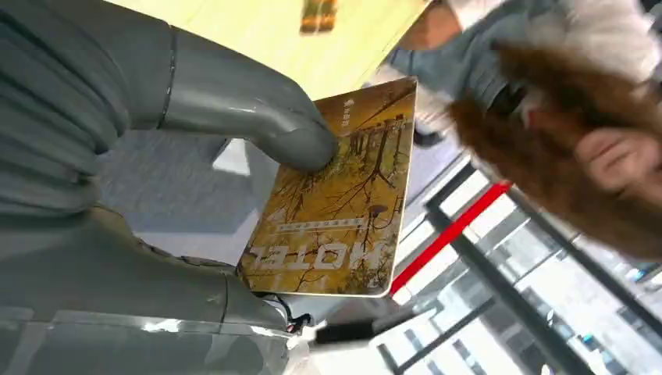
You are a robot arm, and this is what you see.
Prompt: Between point <473, 66> and point <235, 249>, what's the distance? Measure in cm. Tell me briefly.
Response: It's about 199.7 cm.

Prompt: Out of point <306, 82> and point <473, 66>, which one is the farther away? Tell me briefly.
Response: Point <473, 66> sits farther back.

Prompt: Give me the range from the camera to point <235, 249>. Measure in cm. Tell me briefly.
Response: Somewhere near 237.1 cm.

